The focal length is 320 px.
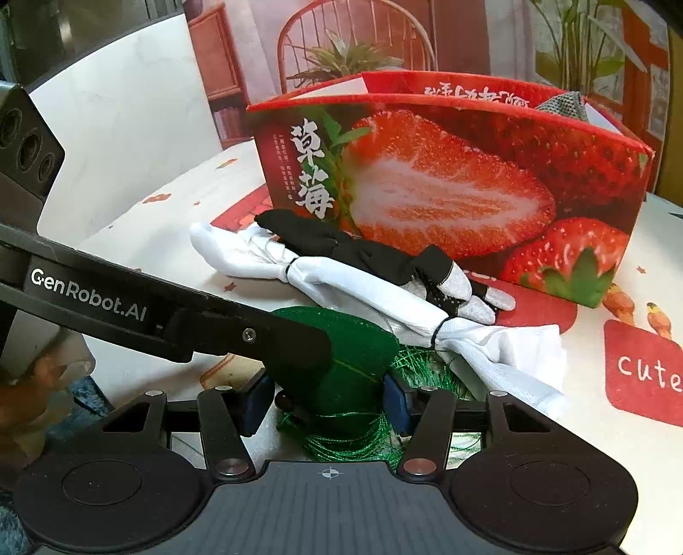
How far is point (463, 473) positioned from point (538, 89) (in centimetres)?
40.3

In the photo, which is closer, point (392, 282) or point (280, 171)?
point (392, 282)

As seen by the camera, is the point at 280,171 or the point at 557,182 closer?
the point at 557,182

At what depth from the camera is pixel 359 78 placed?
0.358m

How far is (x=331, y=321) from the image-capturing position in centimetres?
13.1

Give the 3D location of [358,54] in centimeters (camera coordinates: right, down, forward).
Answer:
(6.7, -54.9, 56.0)

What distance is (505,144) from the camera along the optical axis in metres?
0.151

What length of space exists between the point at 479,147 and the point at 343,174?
0.108 metres

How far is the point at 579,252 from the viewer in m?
0.164

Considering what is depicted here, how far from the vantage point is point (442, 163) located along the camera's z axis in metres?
0.184

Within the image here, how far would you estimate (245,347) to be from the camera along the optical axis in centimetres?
11.0

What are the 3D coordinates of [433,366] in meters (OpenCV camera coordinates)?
(0.059, 0.038, 0.169)

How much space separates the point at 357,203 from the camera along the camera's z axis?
249 millimetres

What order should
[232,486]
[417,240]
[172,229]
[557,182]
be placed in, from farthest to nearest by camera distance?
[172,229] > [417,240] > [557,182] > [232,486]

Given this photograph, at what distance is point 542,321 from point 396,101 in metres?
0.177

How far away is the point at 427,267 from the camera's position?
0.187 m

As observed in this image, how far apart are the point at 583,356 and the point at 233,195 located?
0.437 metres

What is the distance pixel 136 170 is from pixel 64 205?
337mm

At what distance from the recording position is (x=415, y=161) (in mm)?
195

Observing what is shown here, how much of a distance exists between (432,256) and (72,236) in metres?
1.360

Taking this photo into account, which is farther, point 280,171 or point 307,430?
point 280,171

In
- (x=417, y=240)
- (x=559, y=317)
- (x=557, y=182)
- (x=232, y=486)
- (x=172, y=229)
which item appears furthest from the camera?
(x=172, y=229)

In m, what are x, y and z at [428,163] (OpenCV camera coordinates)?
(0.066, -0.089, 0.191)
